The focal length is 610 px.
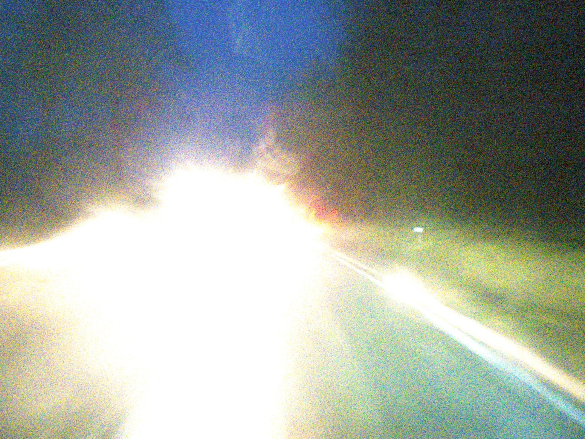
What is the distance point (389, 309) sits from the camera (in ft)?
34.2

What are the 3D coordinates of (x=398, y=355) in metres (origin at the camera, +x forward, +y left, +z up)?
(6.72, -1.18, -1.44)

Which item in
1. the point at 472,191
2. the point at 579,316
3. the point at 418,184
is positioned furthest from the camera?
the point at 418,184

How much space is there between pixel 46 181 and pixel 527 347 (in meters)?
23.9

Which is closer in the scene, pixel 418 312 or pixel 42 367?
pixel 42 367

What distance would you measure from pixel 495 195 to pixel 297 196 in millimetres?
7408

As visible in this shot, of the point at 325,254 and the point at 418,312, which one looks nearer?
the point at 418,312

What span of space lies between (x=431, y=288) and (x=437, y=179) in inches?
762

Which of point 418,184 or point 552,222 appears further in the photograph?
point 418,184

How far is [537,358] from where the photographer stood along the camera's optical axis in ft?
21.3

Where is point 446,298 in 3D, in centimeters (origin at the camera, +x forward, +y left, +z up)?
(1058, -270, -133)

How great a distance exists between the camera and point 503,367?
6426 millimetres

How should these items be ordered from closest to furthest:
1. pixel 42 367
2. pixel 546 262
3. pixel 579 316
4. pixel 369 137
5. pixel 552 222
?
pixel 42 367, pixel 579 316, pixel 546 262, pixel 552 222, pixel 369 137

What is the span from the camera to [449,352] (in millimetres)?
6890

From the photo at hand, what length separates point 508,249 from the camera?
13.7 m

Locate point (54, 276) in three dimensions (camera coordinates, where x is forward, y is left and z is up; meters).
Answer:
(15.05, 5.76, -1.32)

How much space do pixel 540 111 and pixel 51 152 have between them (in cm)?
1997

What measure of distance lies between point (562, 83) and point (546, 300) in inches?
354

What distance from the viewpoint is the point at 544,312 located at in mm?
8660

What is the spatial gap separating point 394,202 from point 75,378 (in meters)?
32.4

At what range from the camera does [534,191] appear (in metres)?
17.2

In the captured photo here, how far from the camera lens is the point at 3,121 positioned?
2223 centimetres

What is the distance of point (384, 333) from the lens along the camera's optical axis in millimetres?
7937
